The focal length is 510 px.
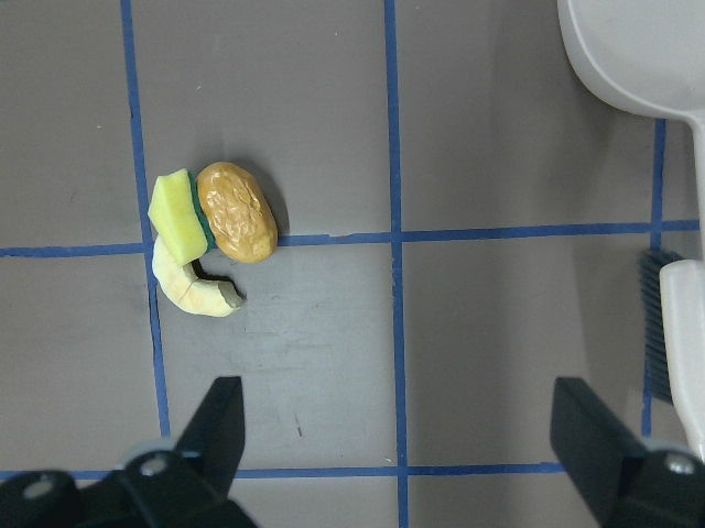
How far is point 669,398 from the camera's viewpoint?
0.48 m

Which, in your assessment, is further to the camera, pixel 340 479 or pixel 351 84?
pixel 340 479

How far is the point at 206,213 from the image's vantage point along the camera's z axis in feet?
1.35

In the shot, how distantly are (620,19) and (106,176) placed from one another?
0.48m

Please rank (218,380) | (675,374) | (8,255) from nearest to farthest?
(218,380) < (675,374) < (8,255)

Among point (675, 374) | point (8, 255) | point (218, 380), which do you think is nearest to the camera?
point (218, 380)

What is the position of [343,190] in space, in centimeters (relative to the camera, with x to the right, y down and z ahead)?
(-1.3, -6.5, 46.2)

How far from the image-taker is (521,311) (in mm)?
482

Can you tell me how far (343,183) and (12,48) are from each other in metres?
0.32

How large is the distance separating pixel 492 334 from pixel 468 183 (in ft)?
0.48

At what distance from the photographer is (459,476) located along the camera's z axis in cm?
49.3

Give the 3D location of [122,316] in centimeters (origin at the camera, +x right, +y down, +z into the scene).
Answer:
(-22.5, 5.2, 48.8)

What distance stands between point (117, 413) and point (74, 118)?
0.28 meters

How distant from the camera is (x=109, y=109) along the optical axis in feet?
1.51

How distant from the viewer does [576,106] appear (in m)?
0.45

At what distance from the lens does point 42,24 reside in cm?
45.1

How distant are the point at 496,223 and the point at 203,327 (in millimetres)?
292

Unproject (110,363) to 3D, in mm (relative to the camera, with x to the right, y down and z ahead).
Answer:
(-239, 98, 494)

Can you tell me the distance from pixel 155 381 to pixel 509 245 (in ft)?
1.19

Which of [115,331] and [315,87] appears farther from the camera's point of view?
[115,331]

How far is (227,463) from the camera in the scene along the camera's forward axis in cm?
11.9

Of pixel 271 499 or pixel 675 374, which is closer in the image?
pixel 675 374

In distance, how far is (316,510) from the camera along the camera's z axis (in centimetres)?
50.1
